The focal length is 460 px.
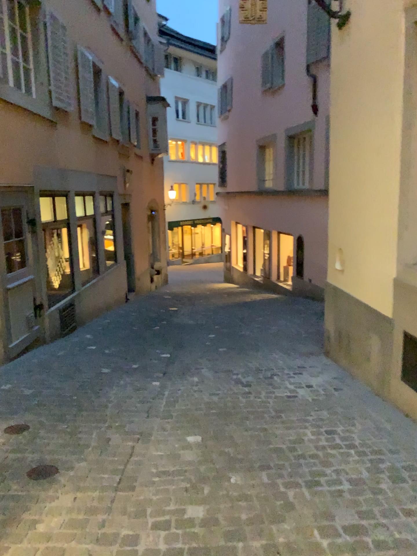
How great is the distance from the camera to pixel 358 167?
4.19 m

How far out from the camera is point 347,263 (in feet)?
15.0

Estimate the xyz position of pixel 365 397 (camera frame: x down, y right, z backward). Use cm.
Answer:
(105, 132, -385)

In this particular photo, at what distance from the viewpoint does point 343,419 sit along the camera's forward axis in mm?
3395

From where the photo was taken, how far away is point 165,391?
422 centimetres

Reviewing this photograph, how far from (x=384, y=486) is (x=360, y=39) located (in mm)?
3551

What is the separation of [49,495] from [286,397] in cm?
210

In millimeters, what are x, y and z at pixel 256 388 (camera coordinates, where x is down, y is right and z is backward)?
(1064, 443, -4172)

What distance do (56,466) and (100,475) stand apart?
309 millimetres

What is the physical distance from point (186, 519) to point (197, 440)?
0.91 m

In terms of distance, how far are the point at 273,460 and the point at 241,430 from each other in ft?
1.67

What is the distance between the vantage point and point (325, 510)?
2.26 meters

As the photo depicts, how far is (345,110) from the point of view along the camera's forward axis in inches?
175

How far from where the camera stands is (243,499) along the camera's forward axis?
2.38 meters

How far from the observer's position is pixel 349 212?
447cm

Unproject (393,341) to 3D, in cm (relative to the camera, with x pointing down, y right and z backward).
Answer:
(54, 144, -355)

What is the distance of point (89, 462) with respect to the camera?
2.87 m
